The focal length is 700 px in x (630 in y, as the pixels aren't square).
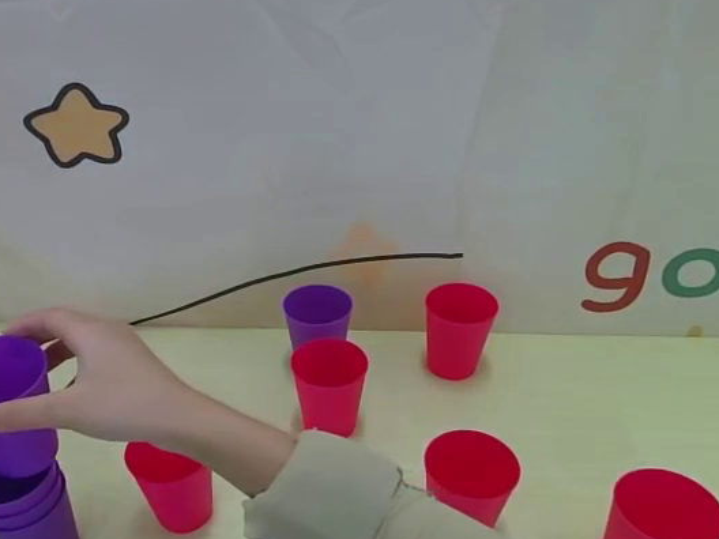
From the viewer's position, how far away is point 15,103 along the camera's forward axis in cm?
55.0

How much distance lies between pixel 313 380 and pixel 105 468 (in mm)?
190

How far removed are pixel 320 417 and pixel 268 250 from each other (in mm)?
186

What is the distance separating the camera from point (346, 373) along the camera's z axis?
557mm

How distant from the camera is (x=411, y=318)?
689mm

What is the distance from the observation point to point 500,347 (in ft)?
2.284

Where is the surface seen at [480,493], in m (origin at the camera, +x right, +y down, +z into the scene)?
(0.075, 0.157, 0.453)

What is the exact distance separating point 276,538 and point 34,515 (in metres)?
0.193

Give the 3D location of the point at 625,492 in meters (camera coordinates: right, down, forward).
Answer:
(0.163, 0.155, 0.461)

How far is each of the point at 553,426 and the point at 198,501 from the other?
0.985ft

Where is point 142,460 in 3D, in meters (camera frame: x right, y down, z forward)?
(-0.150, 0.148, 0.467)

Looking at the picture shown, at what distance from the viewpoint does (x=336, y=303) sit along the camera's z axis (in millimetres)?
617

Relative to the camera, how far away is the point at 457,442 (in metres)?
0.486

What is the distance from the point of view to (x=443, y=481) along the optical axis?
18.13 inches

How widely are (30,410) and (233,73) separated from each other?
0.356 meters

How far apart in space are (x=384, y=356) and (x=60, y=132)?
37.1 cm

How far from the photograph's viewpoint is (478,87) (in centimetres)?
57.9

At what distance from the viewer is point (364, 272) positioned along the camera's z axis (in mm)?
676
